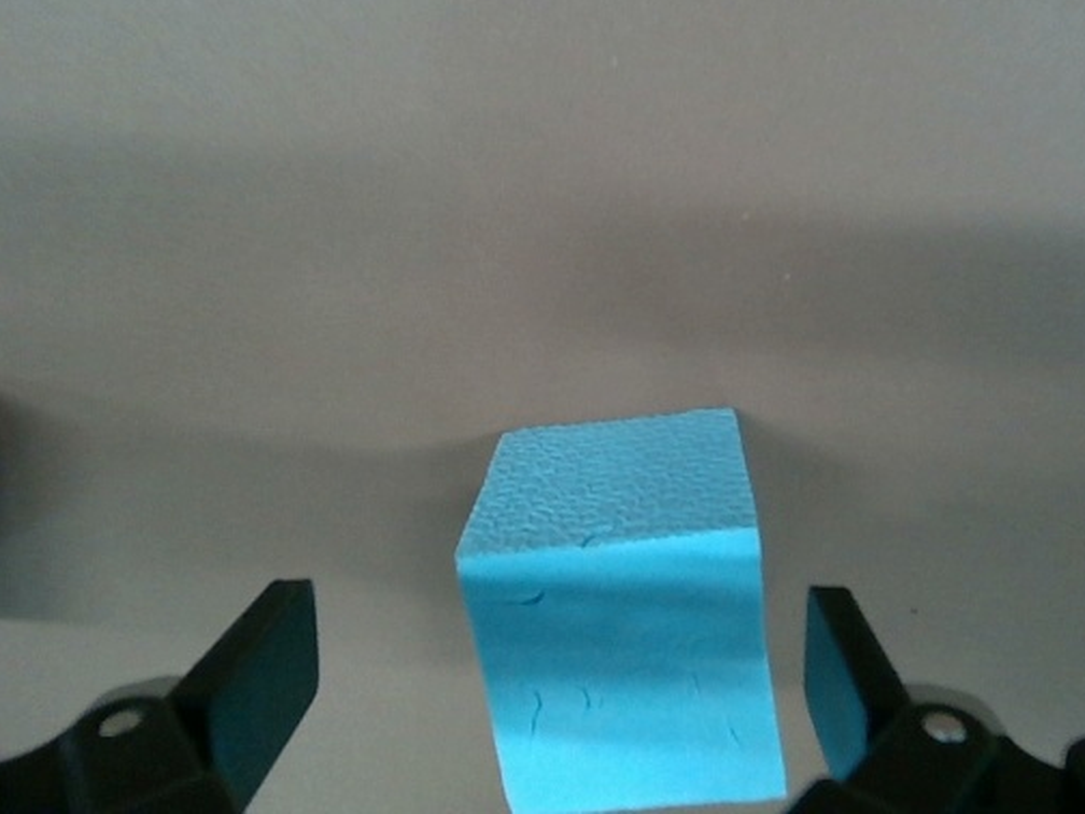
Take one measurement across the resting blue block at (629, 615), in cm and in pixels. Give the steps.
Real size: about 5.4 cm
Edge pixels: (475, 632), (760, 602)
Apparent size = sqrt((760 - 475)^2 + (632 - 602)^2) = 287 px
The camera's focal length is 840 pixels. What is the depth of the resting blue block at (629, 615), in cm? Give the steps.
Depth = focal length * real size / apparent size = 840 * 5.4 / 287 = 15.8 cm
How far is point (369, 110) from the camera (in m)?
0.19
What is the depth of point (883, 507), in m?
0.21
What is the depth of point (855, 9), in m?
0.18
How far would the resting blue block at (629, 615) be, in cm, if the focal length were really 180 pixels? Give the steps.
Depth = focal length * real size / apparent size = 180 * 5.4 / 287 = 3.4 cm
